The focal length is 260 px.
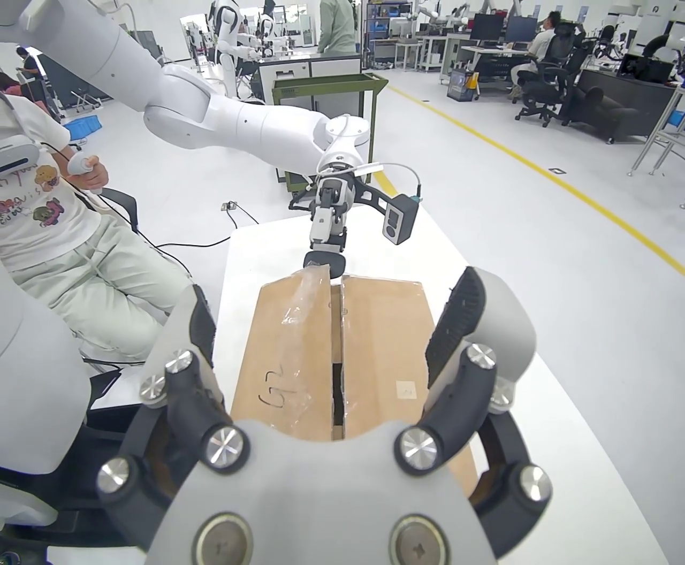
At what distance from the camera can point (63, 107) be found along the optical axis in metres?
3.777

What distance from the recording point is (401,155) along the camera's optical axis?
2.436 m

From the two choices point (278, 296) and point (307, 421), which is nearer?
point (307, 421)

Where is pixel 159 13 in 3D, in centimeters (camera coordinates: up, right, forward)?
(458.5, -291.2, 396.9)

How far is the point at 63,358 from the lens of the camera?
1.079 feet

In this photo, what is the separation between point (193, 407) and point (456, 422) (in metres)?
0.066

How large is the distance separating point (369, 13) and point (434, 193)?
5184mm

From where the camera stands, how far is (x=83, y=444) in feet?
1.793

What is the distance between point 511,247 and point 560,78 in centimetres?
301.3

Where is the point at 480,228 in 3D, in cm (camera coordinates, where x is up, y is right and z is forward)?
(32.6, 99.3, 163.1)

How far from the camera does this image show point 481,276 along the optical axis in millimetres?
90

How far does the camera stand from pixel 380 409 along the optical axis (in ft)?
0.820

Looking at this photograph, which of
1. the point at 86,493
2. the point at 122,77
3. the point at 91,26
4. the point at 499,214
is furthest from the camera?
the point at 499,214

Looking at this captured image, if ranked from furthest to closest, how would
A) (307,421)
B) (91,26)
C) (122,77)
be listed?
1. (122,77)
2. (91,26)
3. (307,421)

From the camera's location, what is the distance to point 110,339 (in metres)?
0.724

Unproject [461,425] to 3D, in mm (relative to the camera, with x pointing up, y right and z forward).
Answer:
(-36, 32, 61)

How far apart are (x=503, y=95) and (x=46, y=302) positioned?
17.905 ft

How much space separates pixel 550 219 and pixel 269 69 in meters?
2.136

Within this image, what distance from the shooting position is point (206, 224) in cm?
189.0

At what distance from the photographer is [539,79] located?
2.869 m

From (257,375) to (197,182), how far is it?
2560mm

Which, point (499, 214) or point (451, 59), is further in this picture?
point (451, 59)

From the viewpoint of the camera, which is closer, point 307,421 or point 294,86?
point 307,421
